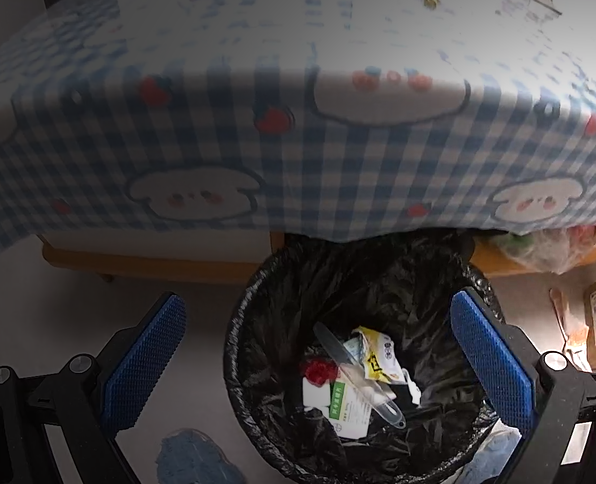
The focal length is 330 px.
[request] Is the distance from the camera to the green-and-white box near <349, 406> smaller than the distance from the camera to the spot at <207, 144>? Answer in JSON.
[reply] {"estimate": false}
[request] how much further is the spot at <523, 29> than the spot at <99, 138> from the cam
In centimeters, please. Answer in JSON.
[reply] {"estimate_cm": 5.2}
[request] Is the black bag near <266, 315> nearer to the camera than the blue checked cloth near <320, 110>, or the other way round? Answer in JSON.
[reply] {"estimate": "blue checked cloth"}
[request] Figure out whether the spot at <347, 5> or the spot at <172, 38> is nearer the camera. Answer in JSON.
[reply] {"estimate": "spot at <172, 38>"}
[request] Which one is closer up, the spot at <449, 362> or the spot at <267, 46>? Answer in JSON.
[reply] {"estimate": "spot at <267, 46>"}
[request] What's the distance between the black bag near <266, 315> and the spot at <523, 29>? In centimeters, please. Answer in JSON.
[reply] {"estimate_cm": 45.0}
